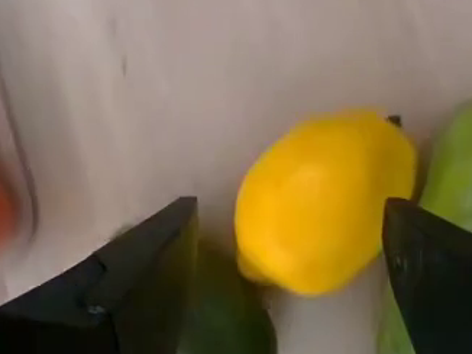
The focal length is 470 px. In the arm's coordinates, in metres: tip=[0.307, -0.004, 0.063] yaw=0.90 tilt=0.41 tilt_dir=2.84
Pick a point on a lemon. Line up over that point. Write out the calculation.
Lemon: pixel (317, 186)
Where the gripper would land: (302, 202)
Error right in the picture ≈ 0.005 m
Error up in the picture ≈ 0.005 m
Picture right, in the arm's axes = (cos(yaw), sin(yaw)) = (cos(0.90), sin(0.90)) = (0.622, 0.783)
Picture up, in the arm's axes = (-sin(yaw), cos(yaw)) = (-0.783, 0.622)
Move = error right × picture right + error up × picture up = 0.005 × (0.622, 0.783) + 0.005 × (-0.783, 0.622) = (-0.001, 0.007) m
New position = tip + move = (0.307, -0.004) + (-0.001, 0.007) = (0.306, 0.003) m
Distance to move = √((-0.001)² + 0.007²) = 0.007 m
Already lined up (within 0.02 m)? 0.007 < 0.02, so yes
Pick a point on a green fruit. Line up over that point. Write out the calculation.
Green fruit: pixel (228, 347)
Where the gripper would land: (302, 202)
Error right in the picture ≈ -0.022 m
Error up in the picture ≈ -0.043 m
Picture right, in the arm's axes = (cos(yaw), sin(yaw)) = (cos(0.90), sin(0.90)) = (0.622, 0.783)
Picture up, in the arm's axes = (-sin(yaw), cos(yaw)) = (-0.783, 0.622)
Move = error right × picture right + error up × picture up = -0.022 × (0.622, 0.783) + (-0.043) × (-0.783, 0.622) = (0.020, -0.044) m
New position = tip + move = (0.307, -0.004) + (0.020, -0.044) = (0.327, -0.048) m
Distance to move = √(0.020² + (-0.044)²) = 0.048 m
Already lined up (within 0.02 m)? 0.048 ≥ 0.02, so no
